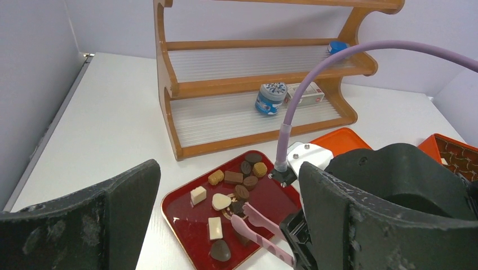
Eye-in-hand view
- What vertical direction in the picture is the blue-capped jar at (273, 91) from the tray at (274, 199), up or down?
- Up
- Looking through the camera, how would the blue-capped jar at (273, 91) have to move, left/right, up/down and forward/back, to end up at the chocolate at (233, 177)?
- 91 mm to the left, 185 mm down and 91 mm back
- Which lateral direction should the end effector move to get clear of the tray at (274, 199)?
- Left
